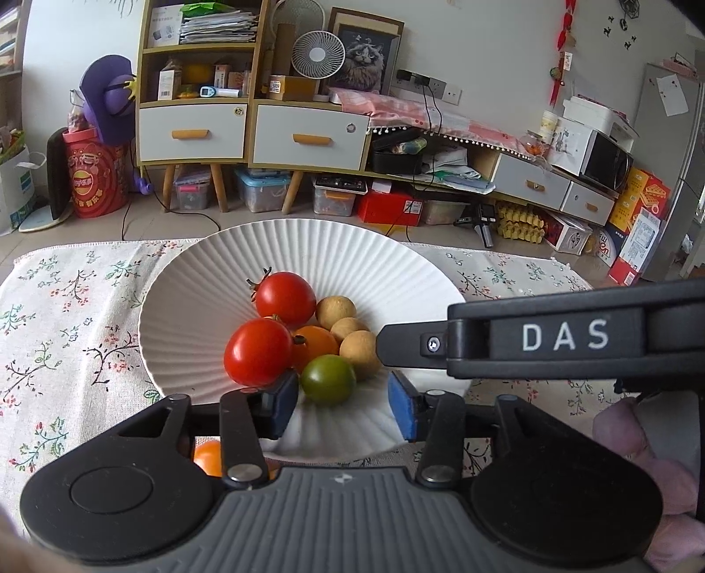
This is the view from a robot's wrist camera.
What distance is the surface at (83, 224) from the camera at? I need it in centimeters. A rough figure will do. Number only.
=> 90
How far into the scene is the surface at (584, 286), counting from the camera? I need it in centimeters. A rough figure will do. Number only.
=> 39
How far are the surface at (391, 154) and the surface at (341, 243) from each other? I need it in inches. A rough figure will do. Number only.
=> 35
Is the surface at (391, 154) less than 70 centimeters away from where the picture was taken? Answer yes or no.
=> No.
